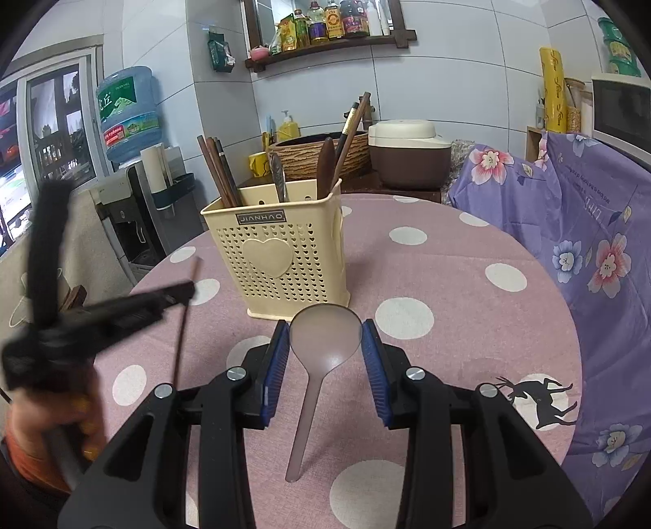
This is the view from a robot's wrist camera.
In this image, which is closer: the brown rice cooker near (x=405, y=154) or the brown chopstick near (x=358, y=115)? The brown chopstick
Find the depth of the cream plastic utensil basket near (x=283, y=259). Approximately 25.2 centimetres
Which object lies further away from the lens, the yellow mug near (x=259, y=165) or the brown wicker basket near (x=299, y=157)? The yellow mug
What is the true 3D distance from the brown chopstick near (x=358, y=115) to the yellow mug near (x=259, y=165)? Approximately 92.6 centimetres
